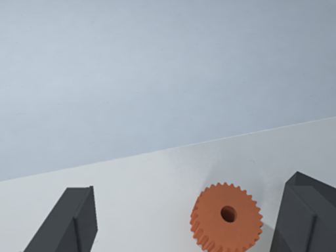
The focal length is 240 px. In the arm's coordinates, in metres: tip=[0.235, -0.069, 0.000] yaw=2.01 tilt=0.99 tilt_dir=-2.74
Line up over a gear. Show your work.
Gear: at (230, 212)
Spot straight below the gripper: (173, 248)
Offset right in the image ≈ 0.038 m
Offset up in the image ≈ 0.019 m
Image right, in the arm's axes = (cos(yaw), sin(yaw)) = (cos(2.01), sin(2.01)) = (-0.425, 0.905)
Image up, in the arm's axes = (-sin(yaw), cos(yaw)) = (-0.905, -0.425)
Move = offset right × image right + offset up × image up = 0.038 × (-0.425, 0.905) + 0.019 × (-0.905, -0.425) = (-0.033, 0.026) m
New position = tip + move = (0.235, -0.069) + (-0.033, 0.026) = (0.202, -0.043) m
Distance to move = √((-0.033)² + 0.026²) = 0.042 m
Lined up already (within 0.02 m)? 0.042 ≥ 0.02, so no
